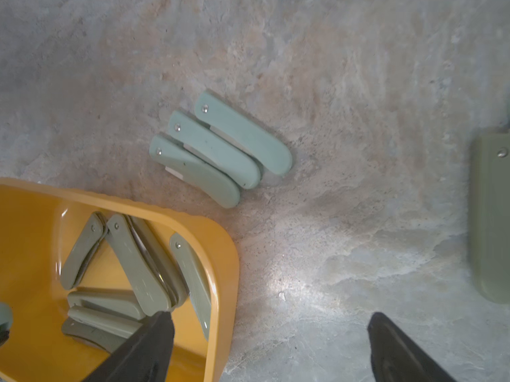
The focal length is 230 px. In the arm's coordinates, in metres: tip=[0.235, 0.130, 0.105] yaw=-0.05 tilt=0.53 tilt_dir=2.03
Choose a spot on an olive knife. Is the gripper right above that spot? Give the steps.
Olive knife: at (496, 216)
Going straight down, the gripper lands at: (301, 255)
Gap right in the image ≈ 0.123 m
Gap up in the image ≈ 0.036 m
Image right, in the arm's axes = (cos(yaw), sin(yaw)) = (cos(-0.05), sin(-0.05)) = (0.999, -0.050)
Image up, in the arm's axes = (-sin(yaw), cos(yaw)) = (0.050, 0.999)
Move = gap right · image right + gap up · image up = 0.123 · (0.999, -0.050) + 0.036 · (0.050, 0.999) = (0.125, 0.030) m
New position = tip + move = (0.235, 0.130) + (0.125, 0.030) = (0.360, 0.160) m
Length of the move = √(0.125² + 0.030²) = 0.129 m
Lined up (within 0.02 m)? 0.129 ≥ 0.02, so no
